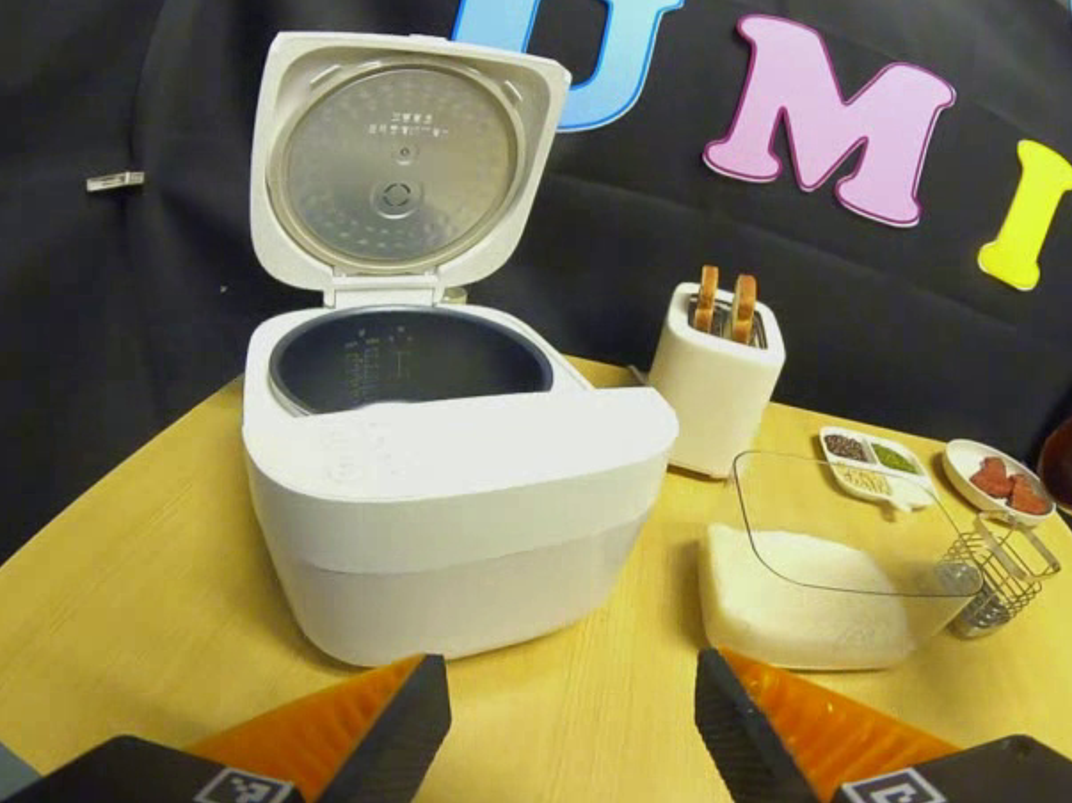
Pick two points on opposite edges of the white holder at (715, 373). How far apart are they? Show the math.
Actual span ≈ 12.1 cm
Opposite edges: (651, 365), (769, 400)
Apparent span = √((769 − 651)² + (400 − 365)²) = 123 px
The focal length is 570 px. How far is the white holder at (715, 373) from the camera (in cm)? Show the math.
Distance = focal length × actual span / apparent span = 570 × 12.1 / 123 = 56.1 cm
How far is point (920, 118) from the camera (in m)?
0.58
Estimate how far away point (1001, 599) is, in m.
0.39
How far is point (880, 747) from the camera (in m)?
0.08
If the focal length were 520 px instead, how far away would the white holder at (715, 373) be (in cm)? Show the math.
Distance = focal length × actual span / apparent span = 520 × 12.1 / 123 = 51.2 cm
